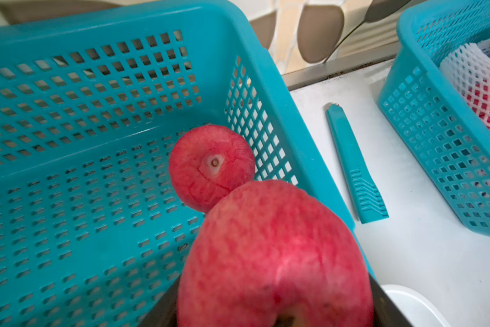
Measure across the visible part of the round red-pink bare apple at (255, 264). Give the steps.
Actual size ≈ 5.9 cm
Opposite edges: (185, 264), (365, 264)
Size in the image = 365 - 185 = 180 px
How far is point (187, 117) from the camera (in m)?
0.239
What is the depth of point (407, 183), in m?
0.265
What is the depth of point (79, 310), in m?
0.176
